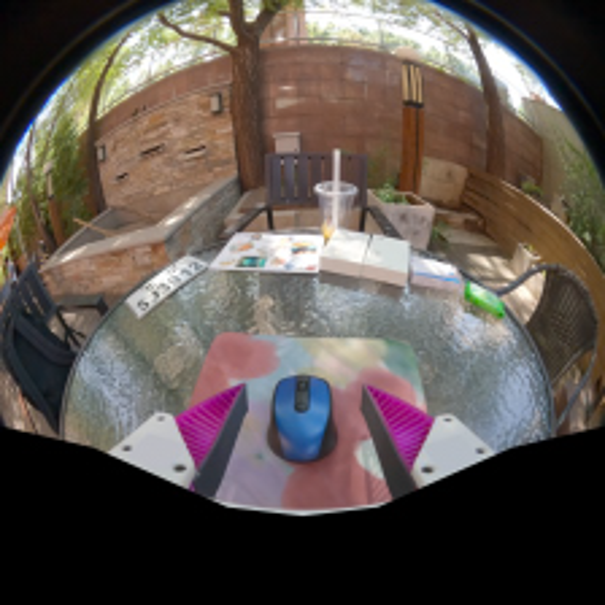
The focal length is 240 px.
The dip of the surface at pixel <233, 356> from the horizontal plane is 1 deg.
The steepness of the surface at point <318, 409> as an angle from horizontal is 10 deg.
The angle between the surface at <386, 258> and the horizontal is 2 deg.
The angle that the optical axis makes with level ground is 42 deg.
